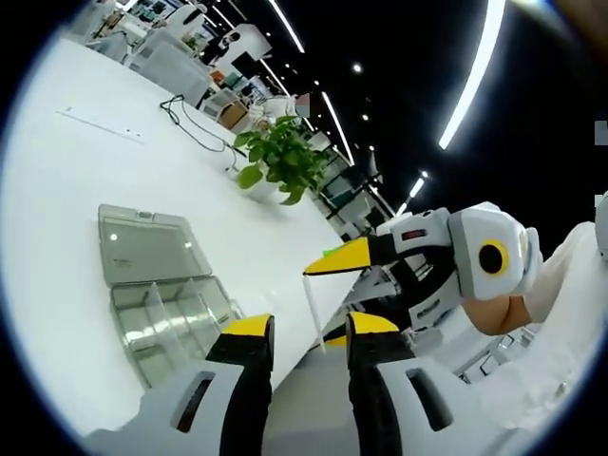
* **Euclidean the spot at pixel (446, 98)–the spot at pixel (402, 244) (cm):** 326
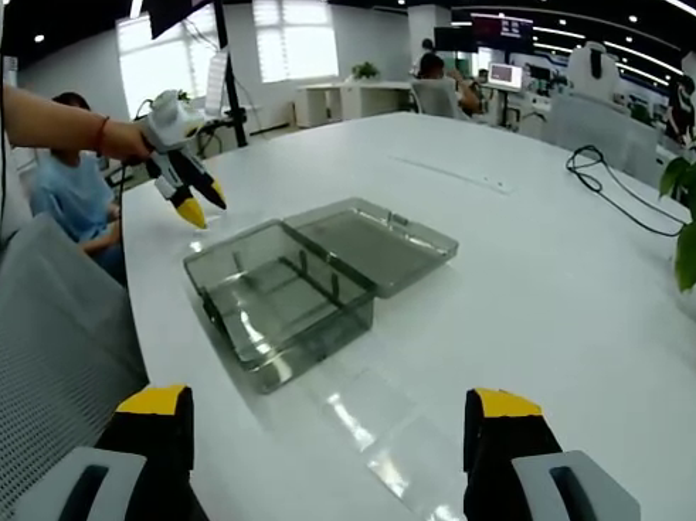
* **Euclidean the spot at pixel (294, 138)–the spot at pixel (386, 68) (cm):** 606
